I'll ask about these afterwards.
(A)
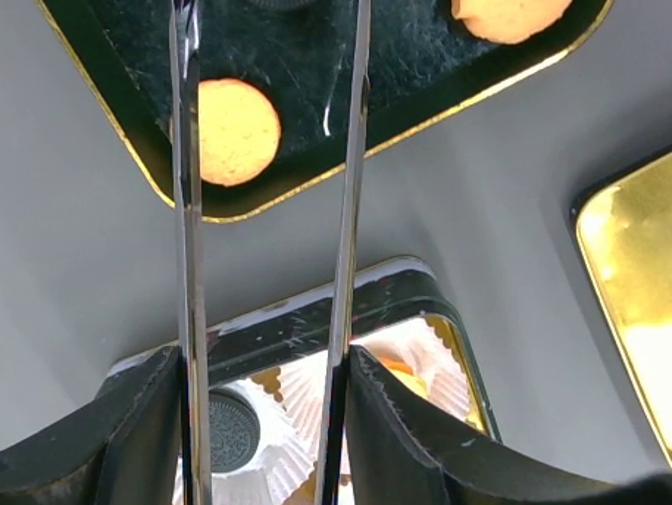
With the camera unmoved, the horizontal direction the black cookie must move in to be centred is right.
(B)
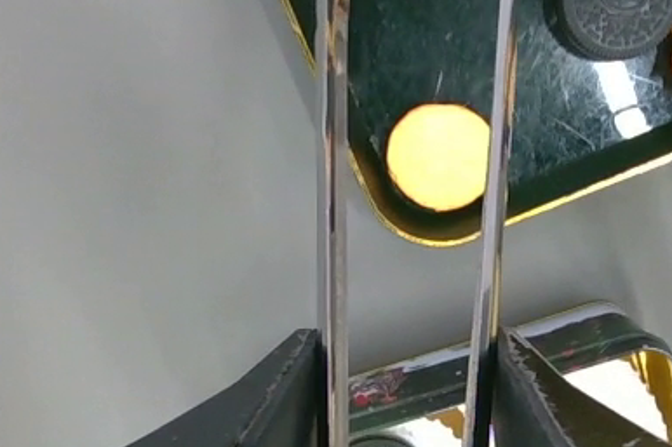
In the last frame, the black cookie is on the right.
